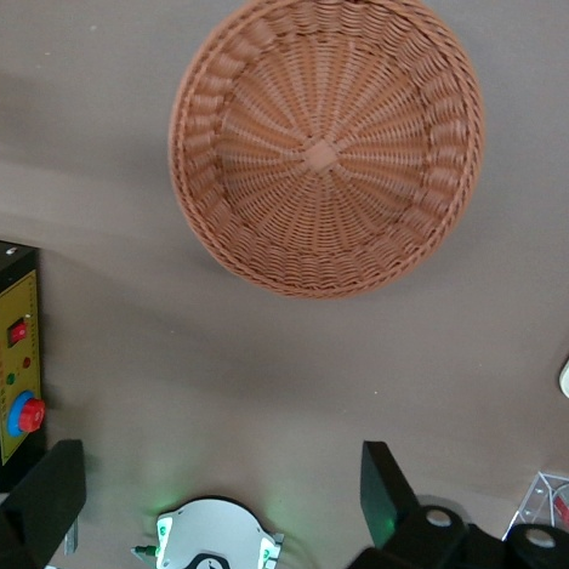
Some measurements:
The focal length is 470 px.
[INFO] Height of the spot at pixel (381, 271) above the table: 5 cm.
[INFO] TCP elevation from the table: 39 cm.
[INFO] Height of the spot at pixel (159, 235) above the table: 0 cm.
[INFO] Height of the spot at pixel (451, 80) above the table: 4 cm.
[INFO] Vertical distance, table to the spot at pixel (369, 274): 4 cm.
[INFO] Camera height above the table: 52 cm.
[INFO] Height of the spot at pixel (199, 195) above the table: 5 cm.
